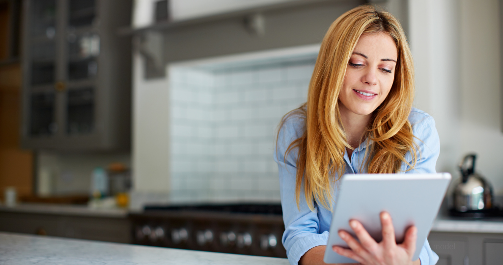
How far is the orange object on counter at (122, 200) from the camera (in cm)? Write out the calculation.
Endpoints: (122, 192), (122, 207)
Physical size ≈ 13.4 cm
Size in the image = 207 − 192 = 15 px
Focal length ≈ 420 px
Depth = focal length × physical size ÷ size in the image = 420 × 13.4 ÷ 15 = 375.2 cm
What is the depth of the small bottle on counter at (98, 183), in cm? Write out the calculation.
Endpoints: (99, 167), (99, 198)
Physical size ≈ 29.8 cm
Size in the image = 198 − 167 = 31 px
Depth = focal length × physical size ÷ size in the image = 420 × 29.8 ÷ 31 = 403.7 cm
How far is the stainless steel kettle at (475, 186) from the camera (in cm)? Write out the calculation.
Endpoints: (472, 153), (472, 211)
Physical size ≈ 31.8 cm
Size in the image = 211 − 153 = 58 px
Depth = focal length × physical size ÷ size in the image = 420 × 31.8 ÷ 58 = 230.3 cm
